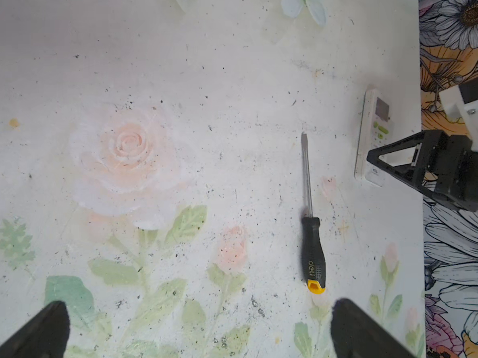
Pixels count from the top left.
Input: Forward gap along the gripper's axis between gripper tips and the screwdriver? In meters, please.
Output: 0.192
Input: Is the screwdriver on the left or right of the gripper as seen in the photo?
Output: right
